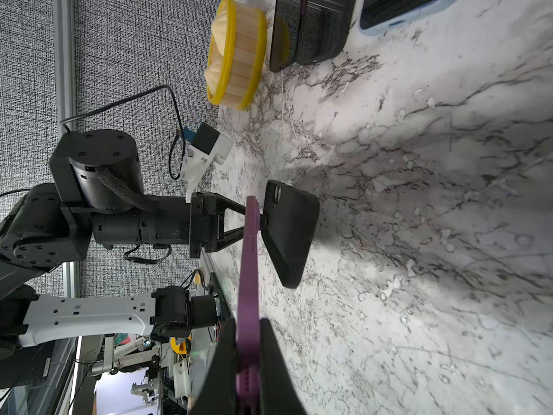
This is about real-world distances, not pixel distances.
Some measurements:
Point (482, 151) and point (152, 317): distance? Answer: 50.7 centimetres.
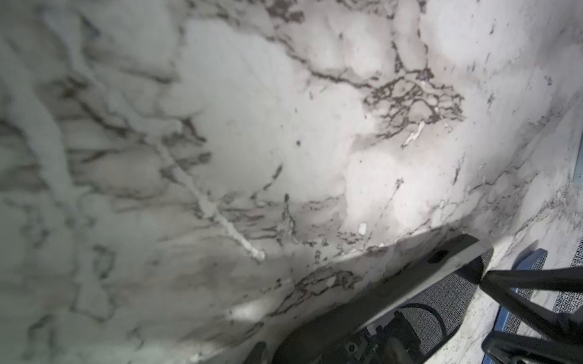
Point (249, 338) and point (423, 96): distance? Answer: 10.8 centimetres.
